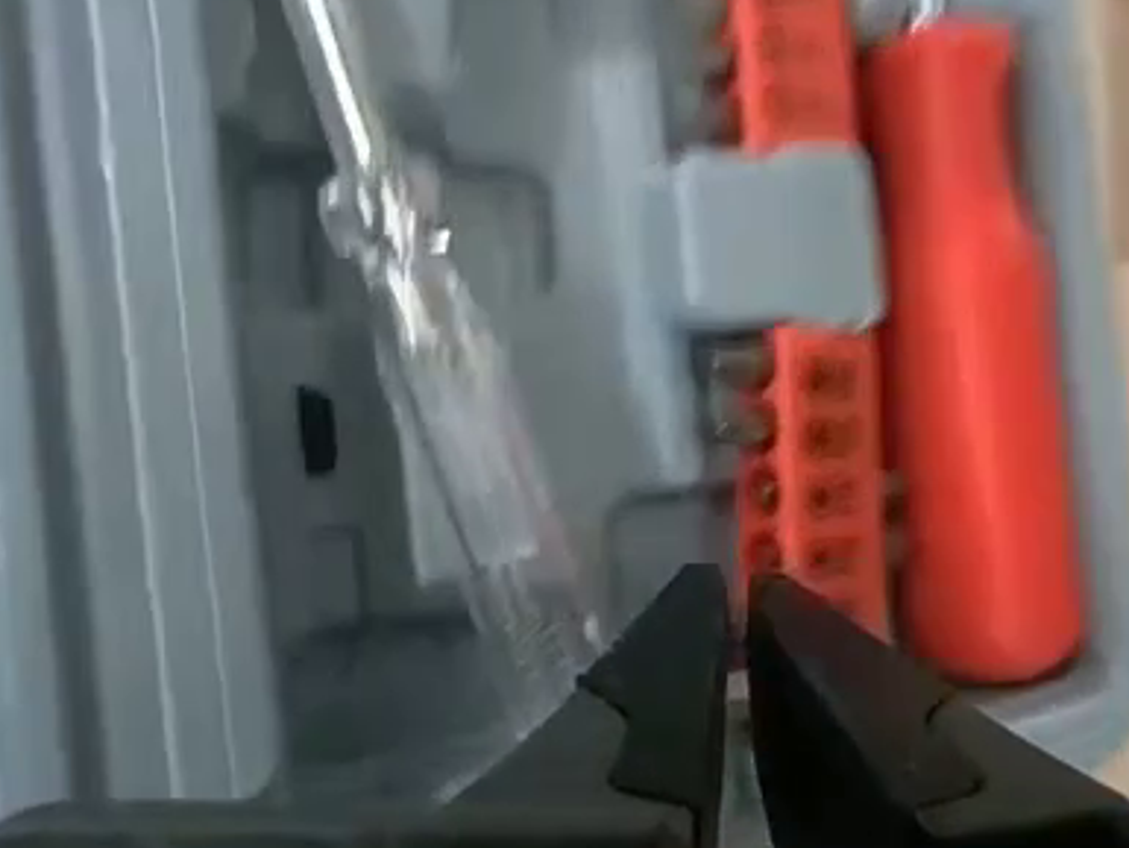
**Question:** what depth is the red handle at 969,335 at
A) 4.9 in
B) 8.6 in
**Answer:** A)

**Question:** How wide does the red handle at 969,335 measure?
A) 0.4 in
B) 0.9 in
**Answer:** B)

